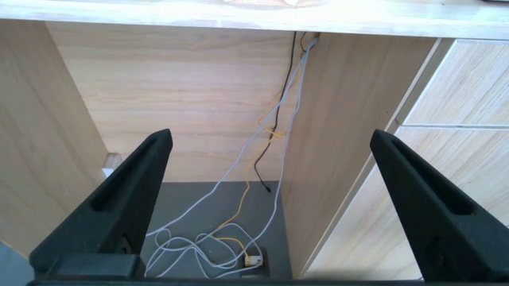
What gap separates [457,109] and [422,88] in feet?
0.215

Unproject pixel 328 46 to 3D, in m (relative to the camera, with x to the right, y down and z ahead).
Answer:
(0.185, -0.259, 0.669)

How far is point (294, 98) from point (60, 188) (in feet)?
2.609

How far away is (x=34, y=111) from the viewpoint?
706 millimetres

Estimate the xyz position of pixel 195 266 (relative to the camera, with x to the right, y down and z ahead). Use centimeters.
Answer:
(-23.2, 45.4, 103.7)

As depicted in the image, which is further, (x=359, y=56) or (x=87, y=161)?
(x=87, y=161)

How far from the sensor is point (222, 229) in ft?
3.691

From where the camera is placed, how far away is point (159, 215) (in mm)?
1159

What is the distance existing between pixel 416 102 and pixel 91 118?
1022mm

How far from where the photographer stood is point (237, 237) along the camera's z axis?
1.108 metres

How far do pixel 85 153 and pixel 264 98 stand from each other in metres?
0.657

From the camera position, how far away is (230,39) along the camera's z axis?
798mm

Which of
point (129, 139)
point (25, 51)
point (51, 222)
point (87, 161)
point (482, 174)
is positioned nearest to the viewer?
point (482, 174)

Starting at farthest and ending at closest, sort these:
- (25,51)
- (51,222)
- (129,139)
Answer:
(129,139) > (51,222) > (25,51)

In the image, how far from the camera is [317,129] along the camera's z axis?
2.452 feet

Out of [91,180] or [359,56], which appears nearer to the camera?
[359,56]

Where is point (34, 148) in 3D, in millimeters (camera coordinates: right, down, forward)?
(-580, -5, 703)

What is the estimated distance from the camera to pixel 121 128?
1.022 metres

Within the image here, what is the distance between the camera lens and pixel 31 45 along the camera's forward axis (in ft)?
2.306

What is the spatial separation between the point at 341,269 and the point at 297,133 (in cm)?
46.0

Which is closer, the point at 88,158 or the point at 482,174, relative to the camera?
the point at 482,174

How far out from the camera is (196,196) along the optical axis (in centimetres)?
121.6

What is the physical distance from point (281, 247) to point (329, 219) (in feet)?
1.654
